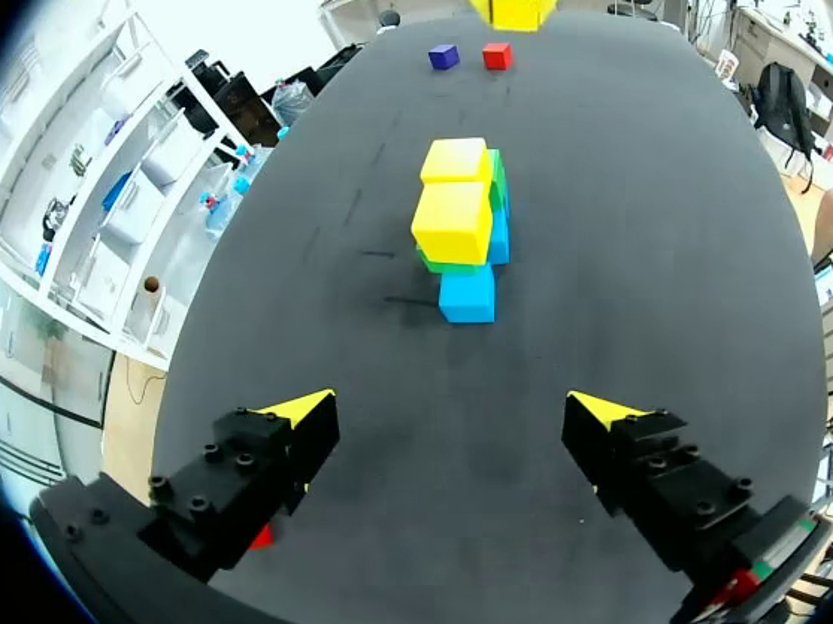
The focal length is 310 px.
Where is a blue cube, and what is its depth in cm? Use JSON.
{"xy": [466, 300], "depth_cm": 18.5}
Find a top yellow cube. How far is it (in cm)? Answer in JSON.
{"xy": [456, 158], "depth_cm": 15.6}
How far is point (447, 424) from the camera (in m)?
0.182
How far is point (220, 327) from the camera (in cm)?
26.3
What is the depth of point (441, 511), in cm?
15.7
